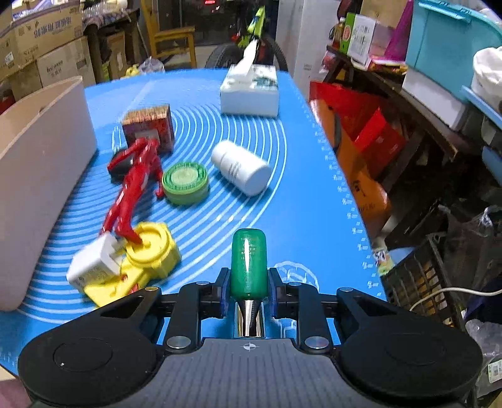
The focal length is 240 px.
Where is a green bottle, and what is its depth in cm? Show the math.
Pixel: (248, 272)
Opposite edges: (231, 265), (266, 265)
Size in the image = 266 - 231 = 35 px
True size ≈ 2.0 cm
Depth = focal length * true size / size in the image = 240 * 2.0 / 35 = 13.7 cm
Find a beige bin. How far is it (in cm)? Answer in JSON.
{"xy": [53, 166], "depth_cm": 18.3}
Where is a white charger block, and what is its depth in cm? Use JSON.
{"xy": [93, 265], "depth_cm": 14.3}
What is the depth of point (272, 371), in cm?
4.8
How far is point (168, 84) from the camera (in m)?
0.44
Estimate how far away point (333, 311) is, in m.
0.09
